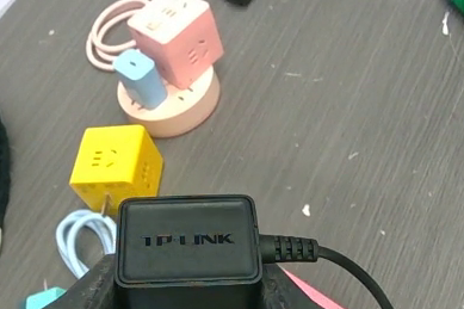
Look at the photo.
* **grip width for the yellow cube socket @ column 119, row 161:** 76 mm.
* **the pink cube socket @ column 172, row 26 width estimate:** 81 mm.
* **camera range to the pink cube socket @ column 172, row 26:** 455 mm.
